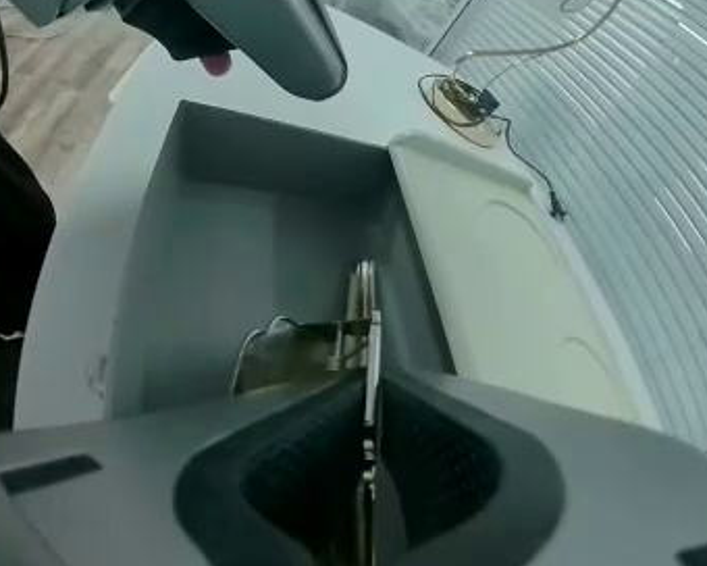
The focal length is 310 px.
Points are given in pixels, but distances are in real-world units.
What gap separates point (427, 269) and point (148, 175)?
16.9 centimetres

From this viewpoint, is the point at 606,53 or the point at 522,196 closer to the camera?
the point at 522,196

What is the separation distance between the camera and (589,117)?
0.411 m

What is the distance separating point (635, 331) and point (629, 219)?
17.2 centimetres

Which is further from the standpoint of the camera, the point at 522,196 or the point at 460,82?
the point at 460,82

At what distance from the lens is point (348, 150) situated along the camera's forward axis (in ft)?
0.553

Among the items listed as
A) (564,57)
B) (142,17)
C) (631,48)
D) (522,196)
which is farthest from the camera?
(564,57)

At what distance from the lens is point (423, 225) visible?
151 millimetres

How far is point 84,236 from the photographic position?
13.3cm

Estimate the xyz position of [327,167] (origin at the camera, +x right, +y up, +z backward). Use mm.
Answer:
(-16, 68, -178)

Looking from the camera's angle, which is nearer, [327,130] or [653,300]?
[327,130]

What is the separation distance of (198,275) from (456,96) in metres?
0.472

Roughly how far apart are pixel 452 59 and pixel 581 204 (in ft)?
1.853

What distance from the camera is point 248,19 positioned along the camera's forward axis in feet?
0.269

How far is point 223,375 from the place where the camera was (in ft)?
0.456

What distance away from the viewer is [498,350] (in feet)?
0.437

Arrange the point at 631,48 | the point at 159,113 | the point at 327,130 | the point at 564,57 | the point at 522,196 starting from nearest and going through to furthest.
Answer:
the point at 159,113
the point at 522,196
the point at 327,130
the point at 631,48
the point at 564,57

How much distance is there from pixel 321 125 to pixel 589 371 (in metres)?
0.290

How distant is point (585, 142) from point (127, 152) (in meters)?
0.629

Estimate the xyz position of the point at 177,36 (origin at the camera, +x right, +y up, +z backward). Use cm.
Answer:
(-9.2, 11.7, -11.5)

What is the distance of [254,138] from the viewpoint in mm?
150

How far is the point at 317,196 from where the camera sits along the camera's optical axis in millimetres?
200

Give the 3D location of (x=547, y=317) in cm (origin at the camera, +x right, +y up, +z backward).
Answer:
(10.8, -2.4, -16.3)
